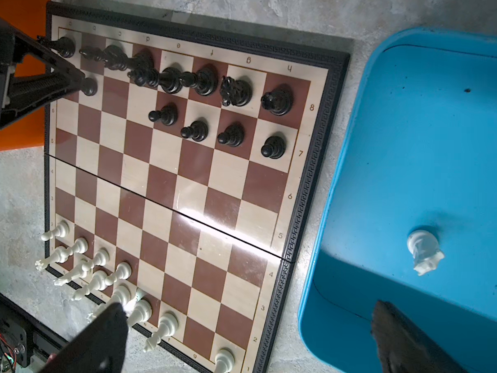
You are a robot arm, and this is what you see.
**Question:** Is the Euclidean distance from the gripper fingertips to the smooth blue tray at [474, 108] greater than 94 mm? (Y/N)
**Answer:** Y

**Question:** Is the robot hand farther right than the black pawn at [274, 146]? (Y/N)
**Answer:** N

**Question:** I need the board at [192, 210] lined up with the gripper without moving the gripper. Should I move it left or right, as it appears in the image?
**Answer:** Right

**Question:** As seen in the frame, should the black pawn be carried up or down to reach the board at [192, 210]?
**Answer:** Down

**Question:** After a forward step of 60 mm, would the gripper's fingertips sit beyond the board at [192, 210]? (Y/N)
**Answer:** N

